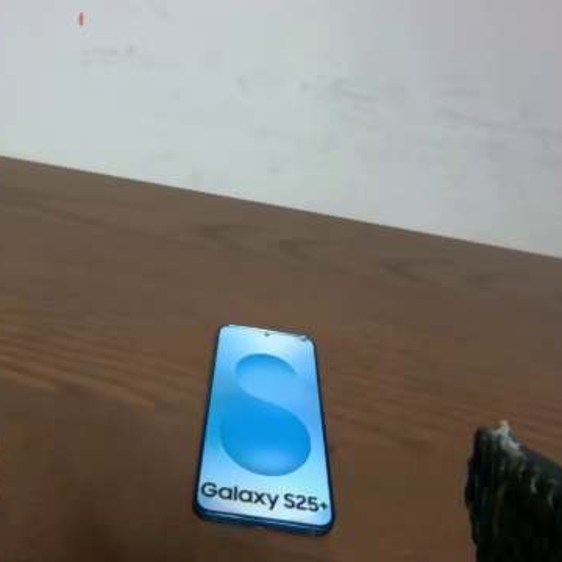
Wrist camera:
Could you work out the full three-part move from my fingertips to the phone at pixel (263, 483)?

1.6 cm to the right, 14.8 cm down and 12.9 cm forward to reach the phone.

